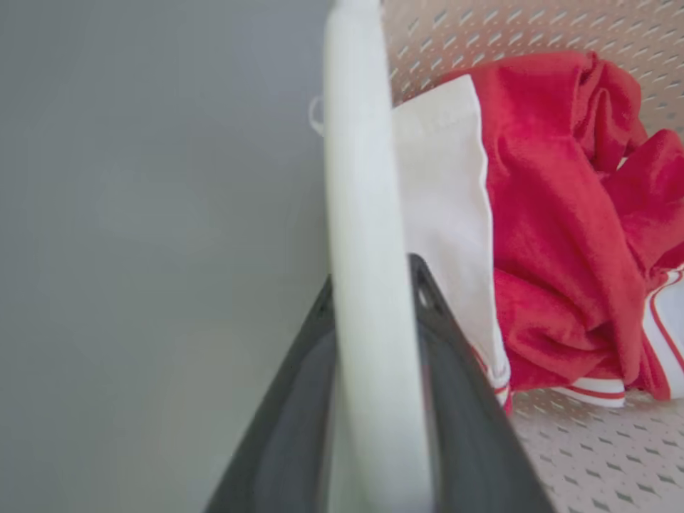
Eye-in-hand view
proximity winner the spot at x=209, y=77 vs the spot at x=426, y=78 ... the spot at x=426, y=78
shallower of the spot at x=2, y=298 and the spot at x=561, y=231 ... the spot at x=561, y=231
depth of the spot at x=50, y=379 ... 23.5cm
